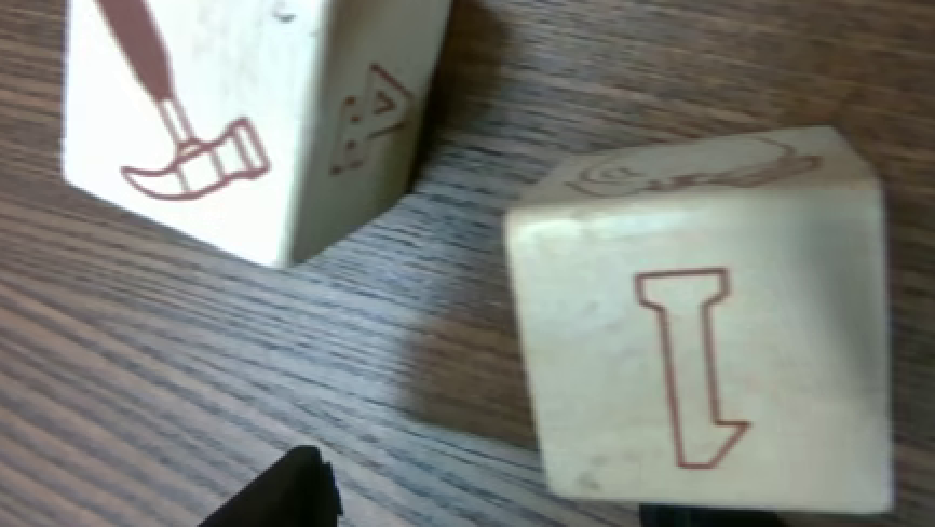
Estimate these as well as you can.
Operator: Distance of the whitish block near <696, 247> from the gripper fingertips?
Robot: 5.3 centimeters
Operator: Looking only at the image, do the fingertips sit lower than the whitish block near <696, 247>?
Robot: yes
